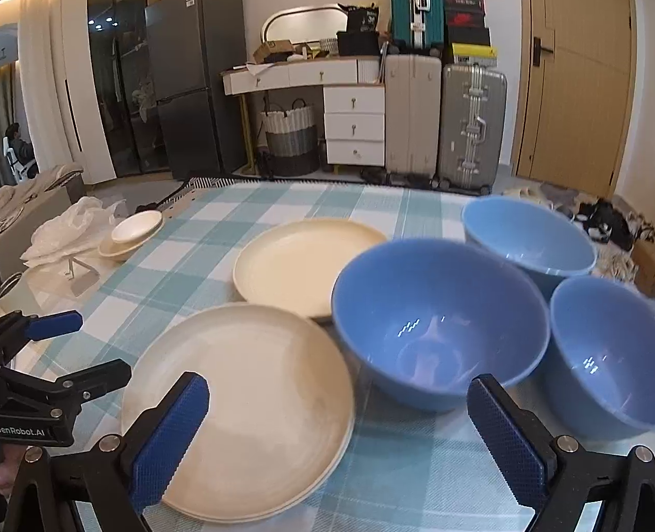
the point at x=124, y=192 depth	257.7 cm
distance camera to the point at x=571, y=364	18.4 cm
the point at x=443, y=255 depth	32.7 cm
the point at x=516, y=124 camera distance	207.3 cm
